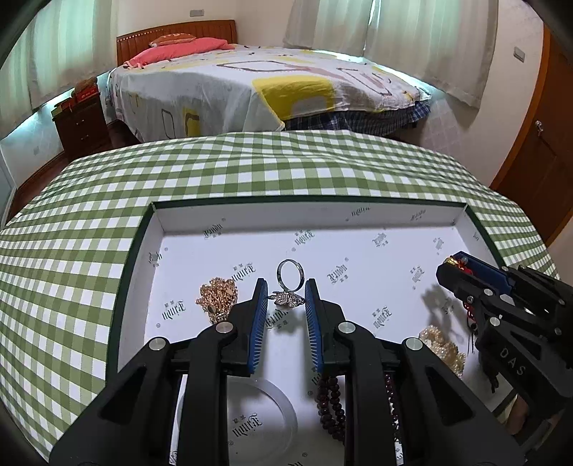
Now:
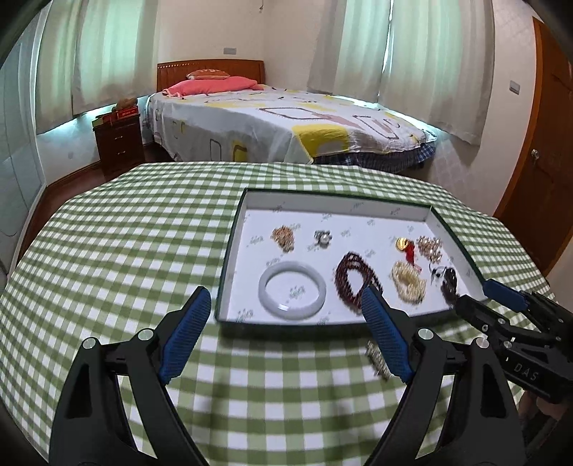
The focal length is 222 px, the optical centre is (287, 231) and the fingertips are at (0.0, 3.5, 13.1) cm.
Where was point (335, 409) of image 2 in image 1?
out of view
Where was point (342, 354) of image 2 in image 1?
out of view
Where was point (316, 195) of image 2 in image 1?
[284, 202]
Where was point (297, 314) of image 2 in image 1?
out of view
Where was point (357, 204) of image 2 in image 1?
[358, 209]
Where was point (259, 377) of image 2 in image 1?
out of view
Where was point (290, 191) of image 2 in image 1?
[236, 200]
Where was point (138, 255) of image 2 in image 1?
[29, 325]
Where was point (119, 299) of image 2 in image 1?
out of view
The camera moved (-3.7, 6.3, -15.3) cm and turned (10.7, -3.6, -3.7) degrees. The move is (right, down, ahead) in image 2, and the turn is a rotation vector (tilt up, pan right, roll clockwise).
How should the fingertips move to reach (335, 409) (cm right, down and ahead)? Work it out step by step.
In image 1: out of view, so can't triangulate
Depth by eye ≈ 13.1 cm
Right of the camera ≈ 3.8 cm
Down from the camera ≈ 14.2 cm
From the fingertips = (right, down, depth) - fingertips = (3.8, 14.2, 13.1) - (0.0, 3.5, 13.1) = (3.8, 10.7, 0.0) cm
Between the fingers? no
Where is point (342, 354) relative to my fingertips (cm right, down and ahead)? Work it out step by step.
In image 1: out of view, so can't triangulate
Depth by eye ≈ 17.2 cm
Right of the camera ≈ 4.9 cm
Down from the camera ≈ 11.0 cm
From the fingertips = (right, down, depth) - fingertips = (4.9, 11.0, 17.2) - (0.0, 3.5, 13.1) = (4.9, 7.5, 4.1) cm
Between the fingers? no
